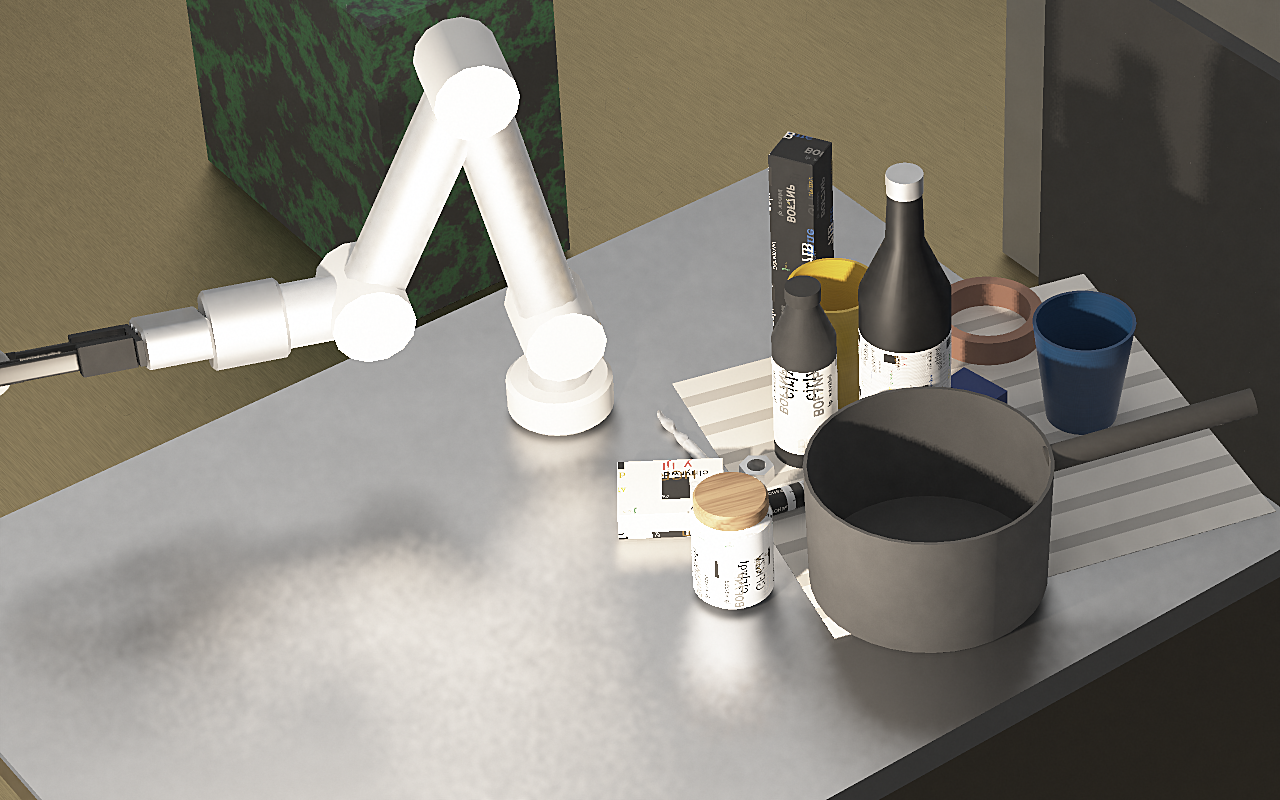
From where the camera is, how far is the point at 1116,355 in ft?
10.48

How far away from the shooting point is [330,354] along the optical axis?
16.198 ft

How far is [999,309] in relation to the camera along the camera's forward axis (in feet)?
11.14

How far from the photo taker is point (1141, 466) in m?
3.21

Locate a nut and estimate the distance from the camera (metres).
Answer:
(758, 468), 3.230 metres

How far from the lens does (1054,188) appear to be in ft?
12.60

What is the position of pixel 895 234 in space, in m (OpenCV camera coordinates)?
(0.204, -0.132, 3.063)

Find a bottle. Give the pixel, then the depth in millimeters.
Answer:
(802, 369), 3167 millimeters

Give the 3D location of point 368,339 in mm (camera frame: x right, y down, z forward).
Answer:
(-225, -50, 3176)

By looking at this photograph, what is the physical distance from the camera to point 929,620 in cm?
302.1

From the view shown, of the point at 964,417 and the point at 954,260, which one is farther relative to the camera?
the point at 954,260

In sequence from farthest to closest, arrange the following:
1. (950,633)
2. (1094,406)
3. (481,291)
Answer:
1. (481,291)
2. (1094,406)
3. (950,633)

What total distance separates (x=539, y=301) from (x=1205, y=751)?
87.8 cm

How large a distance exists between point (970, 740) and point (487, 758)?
683mm

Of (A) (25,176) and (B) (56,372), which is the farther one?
(A) (25,176)

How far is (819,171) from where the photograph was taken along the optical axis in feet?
10.70

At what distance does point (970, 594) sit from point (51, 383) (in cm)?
216.6

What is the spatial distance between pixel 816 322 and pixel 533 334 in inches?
9.54

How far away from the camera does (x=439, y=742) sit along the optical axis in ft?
9.80
